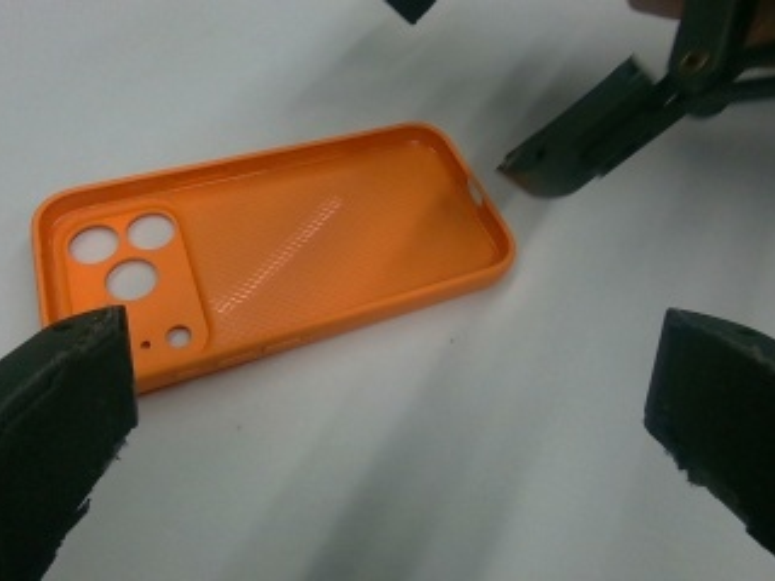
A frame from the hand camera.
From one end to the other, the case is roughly 6.2 inches.
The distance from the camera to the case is 7.4 inches.
